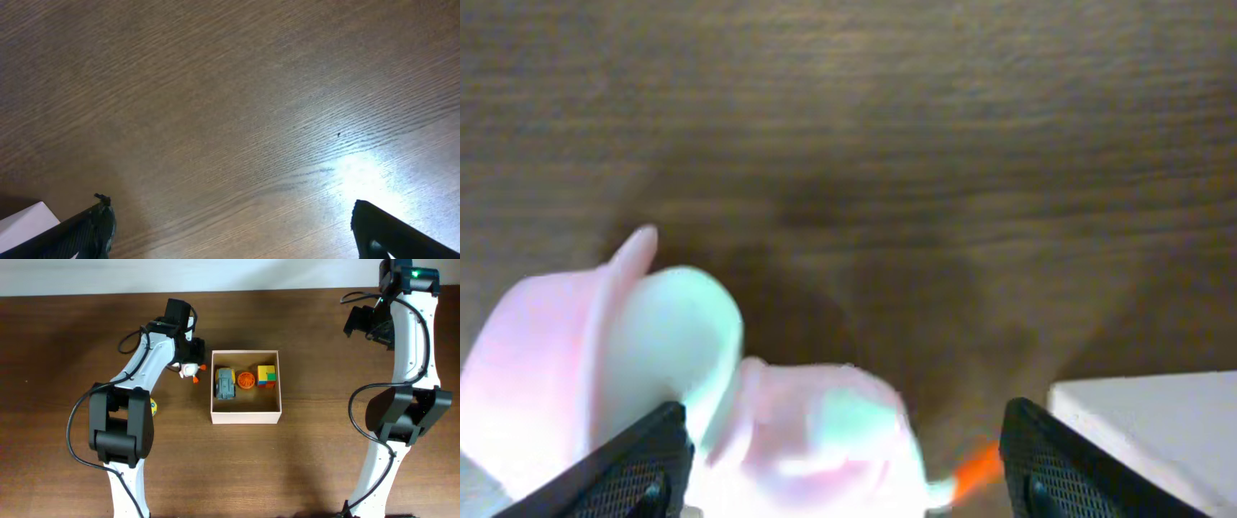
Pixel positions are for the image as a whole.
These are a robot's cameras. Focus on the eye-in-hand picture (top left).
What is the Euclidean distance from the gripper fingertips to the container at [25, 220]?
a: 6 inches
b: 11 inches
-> b
